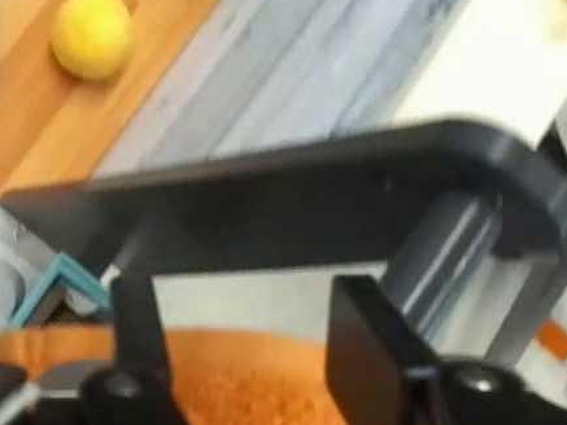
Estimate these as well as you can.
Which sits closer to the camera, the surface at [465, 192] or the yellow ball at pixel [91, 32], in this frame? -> The surface at [465, 192]
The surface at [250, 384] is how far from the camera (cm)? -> 25.6 cm
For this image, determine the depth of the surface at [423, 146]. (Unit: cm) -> 29.0 cm
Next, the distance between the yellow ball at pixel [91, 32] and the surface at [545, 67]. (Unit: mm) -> 431 mm
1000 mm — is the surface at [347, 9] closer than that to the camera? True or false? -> True
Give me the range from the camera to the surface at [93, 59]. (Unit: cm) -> 70.6 cm
